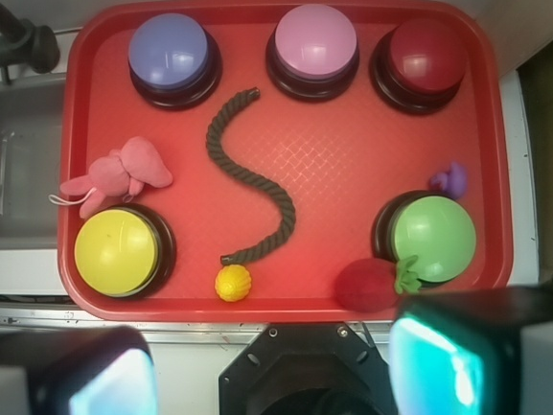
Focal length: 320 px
(1) If I stand where the camera is, which way do I move my hand to go from the red strawberry toy at <368, 284> to the yellow button at <117, 250>, right or left?
Solution: left
(2) From the camera's view, which side of the corn faces away from the yellow button at <117, 250>, left or right, so a sideways reach there won't hit the yellow button at <117, 250>?
Solution: right
(3) Which side of the green button at <432, 238> is the inner side, facing the corn, in the image, right or left?
Solution: left
(4) Sweeping your eyes across the image from right to left, which do you reach first, the pink plush toy at <118, 175> or the green button at <432, 238>?
Solution: the green button
(5) If the image were flipped left-to-right, on which side of the red strawberry toy at <368, 284> would the pink plush toy at <118, 175> be, left or right?
Solution: right
